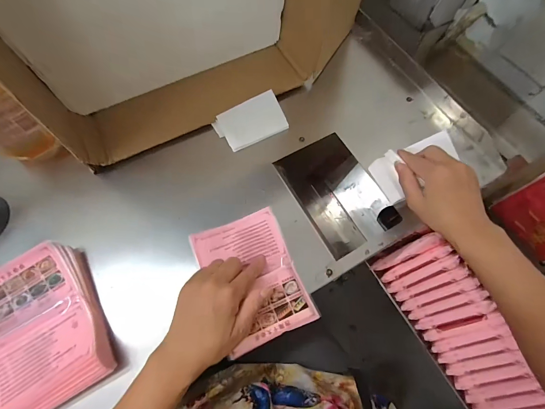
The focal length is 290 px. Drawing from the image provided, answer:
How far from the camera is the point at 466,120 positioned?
46.6 cm

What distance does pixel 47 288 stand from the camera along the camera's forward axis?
1.185 feet

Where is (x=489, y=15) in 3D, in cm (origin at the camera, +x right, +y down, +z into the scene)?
(55.2, -48.1, 74.0)

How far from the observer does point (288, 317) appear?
13.85 inches

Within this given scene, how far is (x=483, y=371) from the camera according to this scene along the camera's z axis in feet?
1.379

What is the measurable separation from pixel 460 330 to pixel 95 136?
62.4 centimetres

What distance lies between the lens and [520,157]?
2.640 ft

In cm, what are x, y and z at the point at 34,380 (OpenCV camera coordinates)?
(-25.9, 19.1, 31.6)

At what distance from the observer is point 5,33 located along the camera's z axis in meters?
0.345

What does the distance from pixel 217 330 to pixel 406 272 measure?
0.316 metres

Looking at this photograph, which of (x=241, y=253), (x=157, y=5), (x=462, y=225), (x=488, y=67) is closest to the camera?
(x=462, y=225)

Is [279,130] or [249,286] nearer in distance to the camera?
[249,286]

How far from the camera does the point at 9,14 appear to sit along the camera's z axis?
33.6cm

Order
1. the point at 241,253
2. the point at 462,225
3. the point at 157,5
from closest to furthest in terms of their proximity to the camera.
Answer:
the point at 462,225 → the point at 241,253 → the point at 157,5

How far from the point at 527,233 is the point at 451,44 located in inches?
24.02

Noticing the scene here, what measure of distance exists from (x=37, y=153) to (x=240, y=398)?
46.2 centimetres

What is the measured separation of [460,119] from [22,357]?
682 millimetres

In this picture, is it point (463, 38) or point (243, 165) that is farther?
point (463, 38)

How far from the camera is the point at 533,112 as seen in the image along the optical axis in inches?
29.80

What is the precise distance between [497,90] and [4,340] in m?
1.153

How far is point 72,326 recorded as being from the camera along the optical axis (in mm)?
343

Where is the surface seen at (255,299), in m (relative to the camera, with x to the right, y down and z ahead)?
(-0.020, 0.106, 0.325)

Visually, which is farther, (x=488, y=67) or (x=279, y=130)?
(x=488, y=67)
